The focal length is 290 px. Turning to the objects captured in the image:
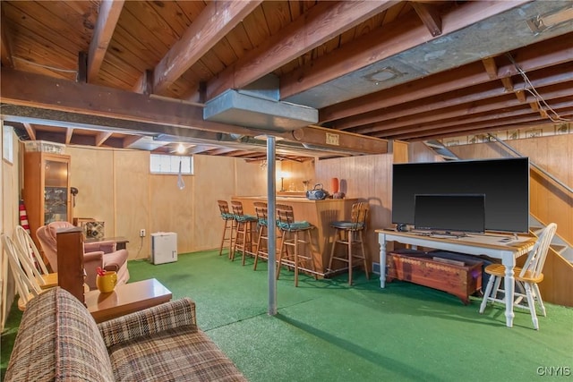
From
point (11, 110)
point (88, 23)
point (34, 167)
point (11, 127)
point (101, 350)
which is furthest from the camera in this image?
point (34, 167)

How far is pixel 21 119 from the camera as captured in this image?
221cm

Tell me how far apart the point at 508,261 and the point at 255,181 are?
17.0ft

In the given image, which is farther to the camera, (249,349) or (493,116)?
(493,116)

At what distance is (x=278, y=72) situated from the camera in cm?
234

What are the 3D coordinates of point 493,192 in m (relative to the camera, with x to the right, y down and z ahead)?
(2.41, 0.02, 3.41)

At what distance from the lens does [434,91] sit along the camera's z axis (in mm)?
2336

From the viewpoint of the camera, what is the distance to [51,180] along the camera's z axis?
415 cm

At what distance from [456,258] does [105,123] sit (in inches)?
166

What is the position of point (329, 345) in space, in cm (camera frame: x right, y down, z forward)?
(36, 132, 251)

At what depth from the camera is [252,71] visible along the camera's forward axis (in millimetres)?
1919

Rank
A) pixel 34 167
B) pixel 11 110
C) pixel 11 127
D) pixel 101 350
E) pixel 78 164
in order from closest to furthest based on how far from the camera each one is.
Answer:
pixel 101 350, pixel 11 110, pixel 11 127, pixel 34 167, pixel 78 164

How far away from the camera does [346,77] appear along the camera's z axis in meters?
1.96

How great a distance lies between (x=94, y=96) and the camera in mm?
2100

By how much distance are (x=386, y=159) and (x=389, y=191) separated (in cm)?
48

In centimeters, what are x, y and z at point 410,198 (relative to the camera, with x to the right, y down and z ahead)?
(167, 10, 395)

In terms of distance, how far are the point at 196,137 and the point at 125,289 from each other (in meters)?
1.65

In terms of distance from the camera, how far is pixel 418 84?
2402mm

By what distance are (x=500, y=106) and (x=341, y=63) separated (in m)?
1.93

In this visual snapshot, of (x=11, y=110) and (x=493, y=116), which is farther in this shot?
(x=493, y=116)

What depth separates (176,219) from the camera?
19.4 ft

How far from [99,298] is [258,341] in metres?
1.32
